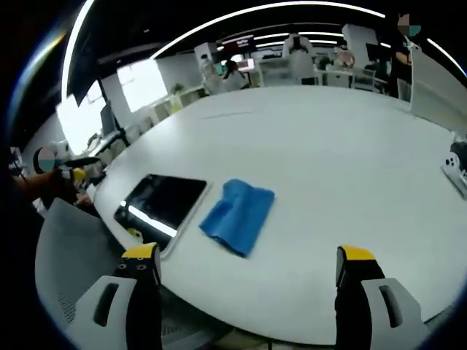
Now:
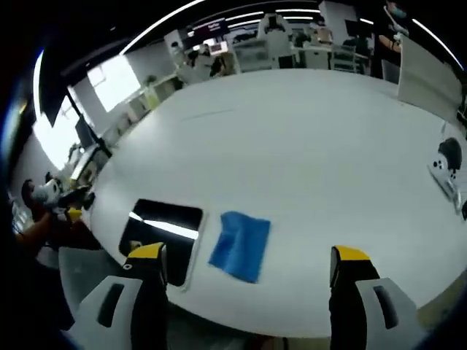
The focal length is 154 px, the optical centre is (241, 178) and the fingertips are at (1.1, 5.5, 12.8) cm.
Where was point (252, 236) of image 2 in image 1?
[253, 206]
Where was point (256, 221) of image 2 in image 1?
[259, 190]
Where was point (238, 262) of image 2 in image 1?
[232, 228]
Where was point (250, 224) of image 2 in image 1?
[252, 194]
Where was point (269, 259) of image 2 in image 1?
[268, 231]
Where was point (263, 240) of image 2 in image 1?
[264, 211]
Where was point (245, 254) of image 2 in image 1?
[241, 221]
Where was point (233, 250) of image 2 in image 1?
[228, 215]
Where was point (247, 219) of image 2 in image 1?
[250, 188]
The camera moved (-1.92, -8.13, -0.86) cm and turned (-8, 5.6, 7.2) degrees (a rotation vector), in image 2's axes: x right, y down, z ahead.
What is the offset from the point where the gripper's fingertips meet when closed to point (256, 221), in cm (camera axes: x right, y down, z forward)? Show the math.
Match in image 1: (259, 190)
Lens distortion: small
With the camera's turn undone = (259, 190) rotated by (8, -5.6, -7.2) degrees = (244, 167)
Parallax in y = 167 − 221 = -54 px
Pixels from centre = 167 − 178 = -11 px
Depth = (focal length × move down − pixels from centre × move ahead) ÷ parallax = (154 × (-8.13) − (-11) × (-0.86)) ÷ (-54) = (-1252.02 − 9.46) ÷ (-54) = -1261.48 ÷ (-54) = 23.4 cm
Right of the camera ≈ 2.3 cm
Down from the camera ≈ 6.7 cm
From the fingertips = (right, down, depth) − fingertips = (2.3, 6.7, 23.4) − (1.1, 5.5, 12.8) = (1.2, 1.2, 10.6) cm
Would closing now pinch that exact spot? no
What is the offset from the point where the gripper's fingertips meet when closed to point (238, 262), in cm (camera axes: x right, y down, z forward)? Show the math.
Match in image 1: (232, 228)
Lens distortion: too large to triangulate
Depth by eye ≈ 19.1 cm
Right of the camera ≈ -0.5 cm
Down from the camera ≈ 11.6 cm
From the fingertips = (right, down, depth) − fingertips = (-0.5, 11.6, 19.1) − (1.1, 5.5, 12.8) = (-1.6, 6.1, 6.3) cm
Would closing now pinch that exact spot? no
